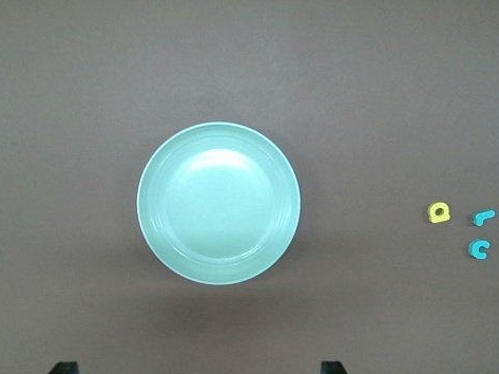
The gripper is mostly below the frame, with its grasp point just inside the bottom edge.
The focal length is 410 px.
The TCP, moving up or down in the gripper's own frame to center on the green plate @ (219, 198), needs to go 54 mm up.
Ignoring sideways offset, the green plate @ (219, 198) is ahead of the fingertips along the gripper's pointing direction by 356 mm.
